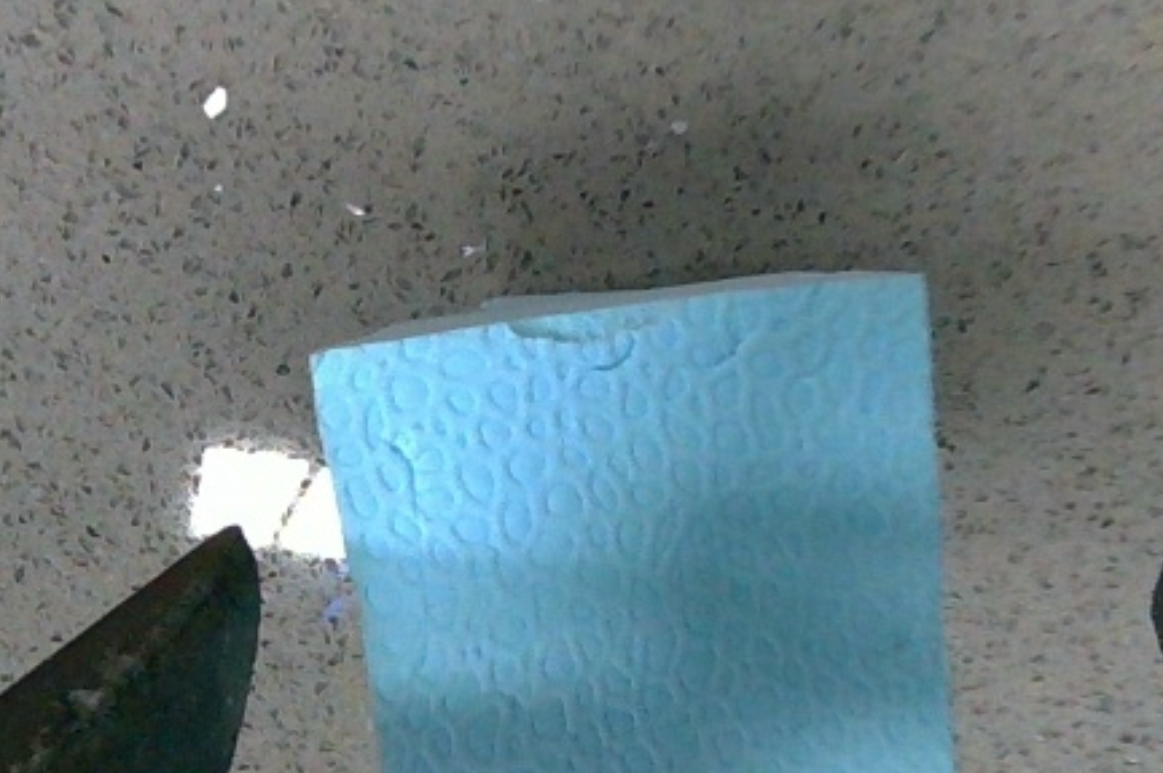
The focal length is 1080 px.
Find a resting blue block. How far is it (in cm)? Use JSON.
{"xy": [643, 516], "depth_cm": 10.1}
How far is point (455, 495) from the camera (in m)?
0.099
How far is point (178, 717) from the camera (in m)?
0.084
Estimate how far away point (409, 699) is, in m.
0.100
